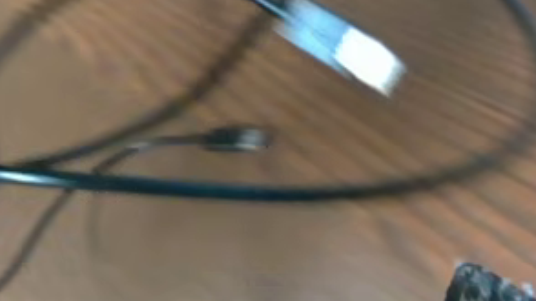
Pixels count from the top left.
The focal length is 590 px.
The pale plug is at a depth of thirty-five centimetres.
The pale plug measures three centimetres across.
